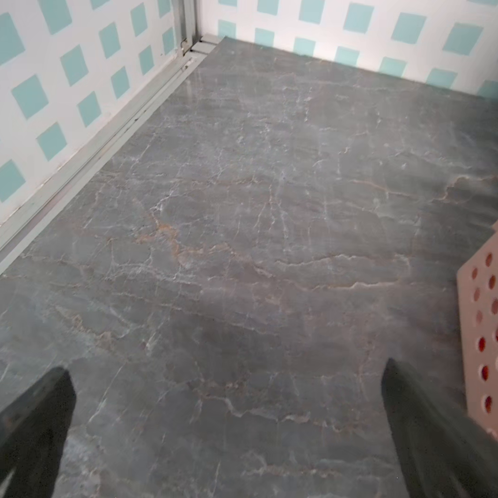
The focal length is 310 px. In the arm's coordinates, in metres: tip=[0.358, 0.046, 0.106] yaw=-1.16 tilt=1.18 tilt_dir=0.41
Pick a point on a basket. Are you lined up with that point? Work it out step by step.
Basket: at (492, 307)
Spot straight below the gripper: (223, 435)
Error right in the picture ≈ 0.146 m
Error up in the picture ≈ 0.051 m
Picture right, in the arm's axes = (cos(yaw), sin(yaw)) = (cos(-1.16), sin(-1.16)) = (0.399, -0.917)
Picture up, in the arm's axes = (-sin(yaw), cos(yaw)) = (0.917, 0.399)
Move = error right × picture right + error up × picture up = 0.146 × (0.399, -0.917) + 0.051 × (0.917, 0.399) = (0.105, -0.114) m
New position = tip + move = (0.358, 0.046) + (0.105, -0.114) = (0.463, -0.068) m
Distance to move = √(0.105² + (-0.114)²) = 0.155 m
Lined up (within 0.02 m)? 0.155 ≥ 0.02, so no
